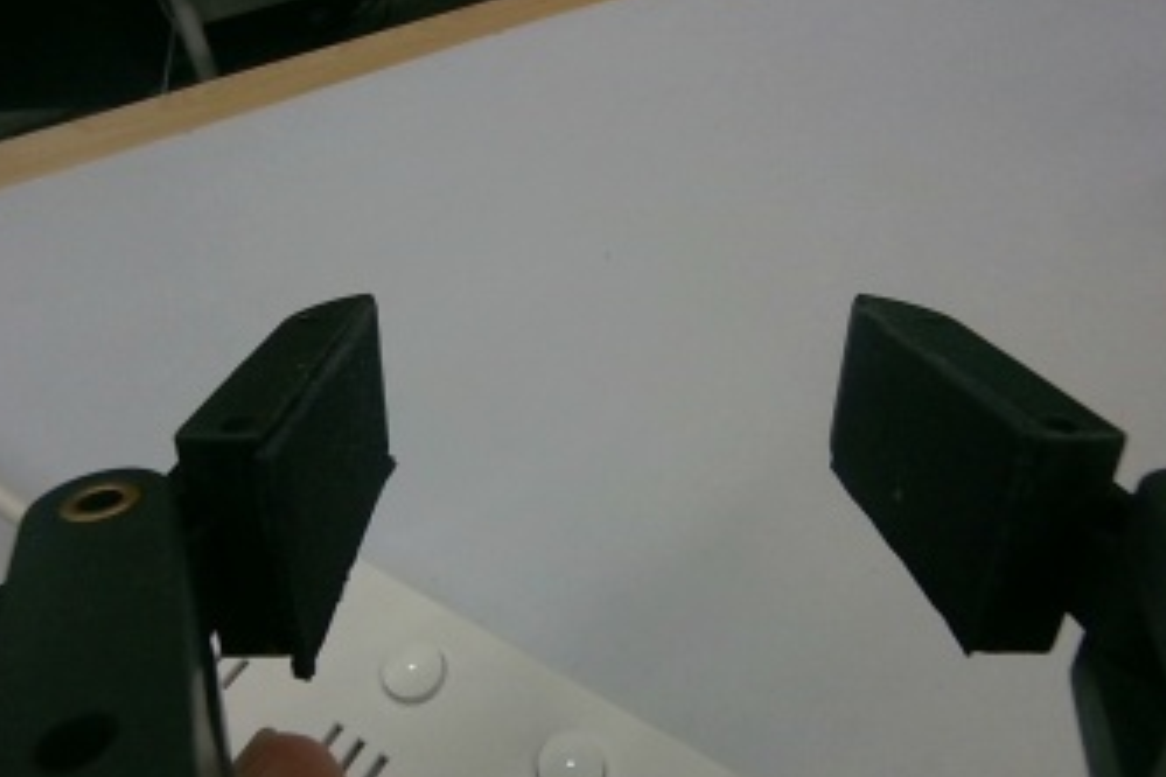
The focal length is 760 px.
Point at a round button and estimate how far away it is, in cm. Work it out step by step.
Location: (572, 757)
Edges: (537, 766), (604, 766)
Apparent size = 604 - 537 = 67 px
Physical size: about 1.4 cm
Depth = focal length * physical size / apparent size = 760 * 1.4 / 67 = 15.9 cm
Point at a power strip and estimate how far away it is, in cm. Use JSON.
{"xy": [449, 722], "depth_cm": 16.9}
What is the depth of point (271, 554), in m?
0.075
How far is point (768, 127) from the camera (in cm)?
40.8
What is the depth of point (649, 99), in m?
0.435
